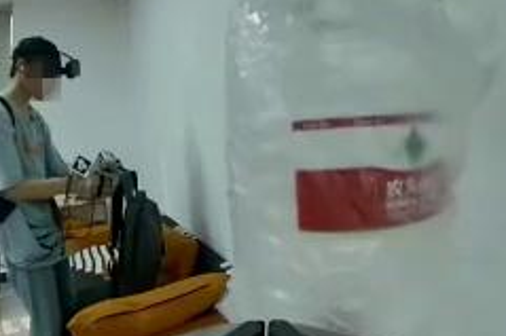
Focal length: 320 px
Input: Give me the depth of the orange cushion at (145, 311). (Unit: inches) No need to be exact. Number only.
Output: 34
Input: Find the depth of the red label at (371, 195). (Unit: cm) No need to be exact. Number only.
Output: 26
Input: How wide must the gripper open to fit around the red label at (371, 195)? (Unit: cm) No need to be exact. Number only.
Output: 5
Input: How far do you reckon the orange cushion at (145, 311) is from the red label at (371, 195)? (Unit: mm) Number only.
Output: 856
